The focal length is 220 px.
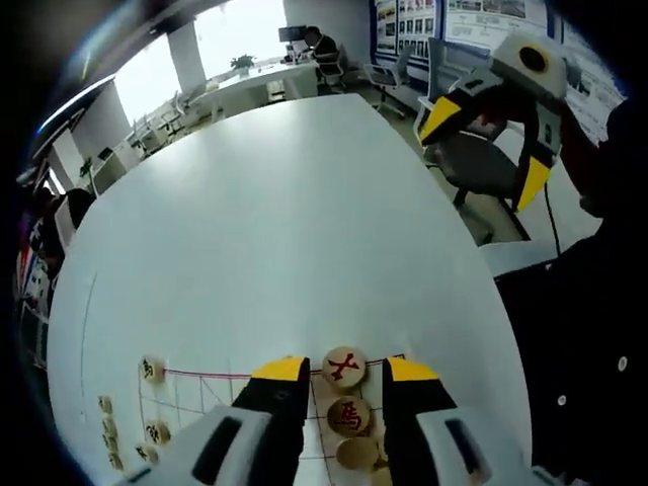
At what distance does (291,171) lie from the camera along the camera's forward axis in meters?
0.25

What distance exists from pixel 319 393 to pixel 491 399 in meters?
0.13

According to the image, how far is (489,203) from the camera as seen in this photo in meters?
1.23

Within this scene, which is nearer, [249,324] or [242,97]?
[249,324]

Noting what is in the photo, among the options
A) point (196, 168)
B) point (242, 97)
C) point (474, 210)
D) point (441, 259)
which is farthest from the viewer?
point (242, 97)

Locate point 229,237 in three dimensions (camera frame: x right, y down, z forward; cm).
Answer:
(-11.2, -2.5, 19.6)

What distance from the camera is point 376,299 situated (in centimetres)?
15.6

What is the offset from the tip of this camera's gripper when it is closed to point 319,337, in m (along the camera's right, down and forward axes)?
(-0.012, 0.003, 0.019)

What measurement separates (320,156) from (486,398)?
1.045 ft

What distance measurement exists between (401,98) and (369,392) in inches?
118.41

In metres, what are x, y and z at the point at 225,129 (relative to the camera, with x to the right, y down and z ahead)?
(-0.272, -0.315, 0.381)

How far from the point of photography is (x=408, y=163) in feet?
0.81

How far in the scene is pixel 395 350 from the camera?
0.14 metres

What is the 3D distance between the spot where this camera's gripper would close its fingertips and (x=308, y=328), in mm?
30

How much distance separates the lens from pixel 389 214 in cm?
19.9

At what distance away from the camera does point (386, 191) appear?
0.709 feet

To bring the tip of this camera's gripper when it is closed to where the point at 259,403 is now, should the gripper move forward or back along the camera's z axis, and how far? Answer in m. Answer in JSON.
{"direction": "back", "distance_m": 0.058}

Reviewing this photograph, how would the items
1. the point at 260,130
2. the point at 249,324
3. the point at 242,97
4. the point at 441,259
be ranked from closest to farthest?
the point at 249,324, the point at 441,259, the point at 260,130, the point at 242,97

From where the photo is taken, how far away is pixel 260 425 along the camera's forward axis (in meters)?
0.05

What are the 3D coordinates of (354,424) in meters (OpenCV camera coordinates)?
(0.009, 0.098, 0.101)

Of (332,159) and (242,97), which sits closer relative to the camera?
(332,159)

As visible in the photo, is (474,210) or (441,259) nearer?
(441,259)

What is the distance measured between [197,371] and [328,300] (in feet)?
0.41

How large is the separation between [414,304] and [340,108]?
424 mm

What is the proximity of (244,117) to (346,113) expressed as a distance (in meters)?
0.27

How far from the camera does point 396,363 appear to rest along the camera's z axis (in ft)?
0.33

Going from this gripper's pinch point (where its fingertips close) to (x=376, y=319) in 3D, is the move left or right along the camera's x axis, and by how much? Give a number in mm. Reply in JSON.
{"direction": "right", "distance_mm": 29}
